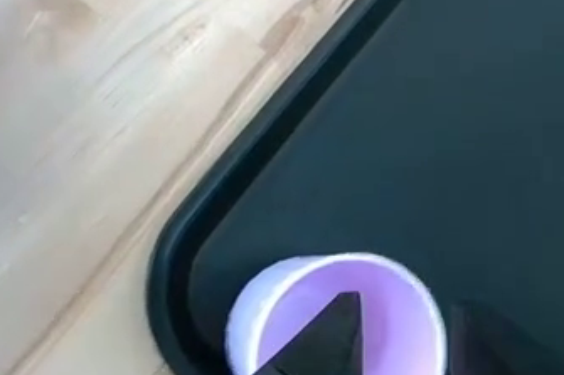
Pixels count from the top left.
From the gripper's perspective, how far above or below its aim is the cup seen at x=399, y=355? A rough figure will do. down: 4 inches
Along the approach direction, how far is the cup seen at x=399, y=355 past the fingertips? A rough figure will do. approximately 5 inches
